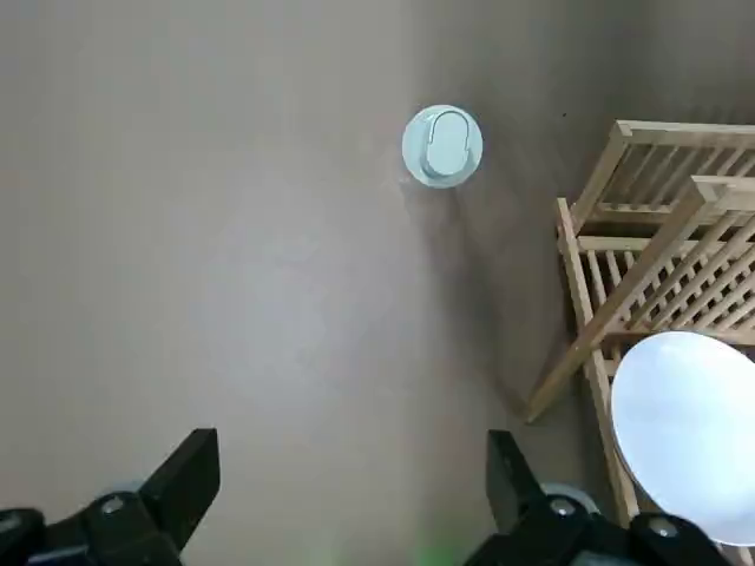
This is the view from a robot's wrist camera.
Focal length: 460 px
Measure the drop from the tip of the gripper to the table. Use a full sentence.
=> The tool tip's height over the table is 43.0 cm.
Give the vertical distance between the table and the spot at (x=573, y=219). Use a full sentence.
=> The spot at (x=573, y=219) is 2.8 cm above the table.
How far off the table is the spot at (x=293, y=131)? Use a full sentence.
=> Relative to the table, the height of the spot at (x=293, y=131) is 0.0 cm.
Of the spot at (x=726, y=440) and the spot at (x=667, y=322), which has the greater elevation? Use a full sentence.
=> Of the spot at (x=726, y=440) and the spot at (x=667, y=322), the spot at (x=726, y=440) is higher.
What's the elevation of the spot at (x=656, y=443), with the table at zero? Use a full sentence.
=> The spot at (x=656, y=443) is 19.4 cm above the table.
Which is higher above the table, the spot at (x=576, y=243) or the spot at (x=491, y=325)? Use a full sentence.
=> The one that's higher is the spot at (x=576, y=243).
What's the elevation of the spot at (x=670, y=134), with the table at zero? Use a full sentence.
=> The spot at (x=670, y=134) is 11.9 cm above the table.
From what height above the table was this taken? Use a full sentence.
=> The lens's height over the table is 57.2 cm.
